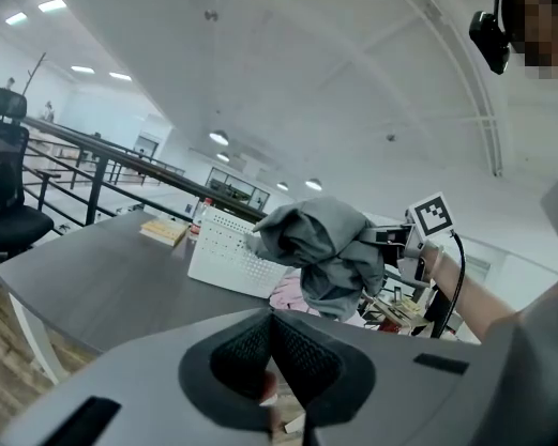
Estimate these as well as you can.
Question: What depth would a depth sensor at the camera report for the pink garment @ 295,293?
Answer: 537 mm

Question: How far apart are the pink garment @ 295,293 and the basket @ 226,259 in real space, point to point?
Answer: 265 mm

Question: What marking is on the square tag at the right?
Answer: It has a black-and-white square marker pattern, like a fiducial code.

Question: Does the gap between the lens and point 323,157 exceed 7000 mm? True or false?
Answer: False

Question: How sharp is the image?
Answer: Somewhat soft and blurry

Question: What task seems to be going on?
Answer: Handling cloth with grippers

